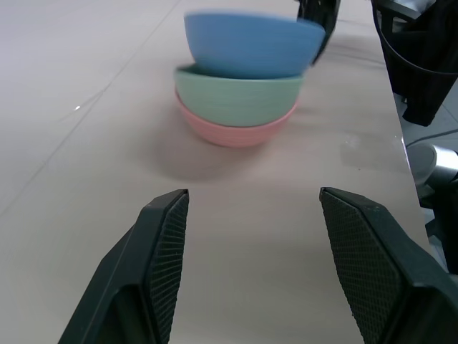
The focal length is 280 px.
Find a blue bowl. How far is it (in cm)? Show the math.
Position in the image: (240, 46)
Endpoints: (188, 42), (318, 51)
Size in pixels = sqrt((318 - 188)^2 + (51 - 42)^2) = 130 px
Physical size ≈ 11.5 cm
Distance = focal length * physical size / size in pixels = 280 * 11.5 / 130 = 24.8 cm
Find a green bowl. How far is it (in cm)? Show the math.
Position in the image: (225, 102)
Endpoints: (178, 91), (294, 104)
Size in pixels = sqrt((294 - 178)^2 + (104 - 91)^2) = 117 px
Physical size ≈ 10.9 cm
Distance = focal length * physical size / size in pixels = 280 * 10.9 / 117 = 26.1 cm
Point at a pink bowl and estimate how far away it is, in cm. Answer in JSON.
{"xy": [222, 135], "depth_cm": 27.2}
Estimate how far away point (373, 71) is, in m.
0.412
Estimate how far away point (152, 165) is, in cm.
29.7
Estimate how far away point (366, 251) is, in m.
0.069
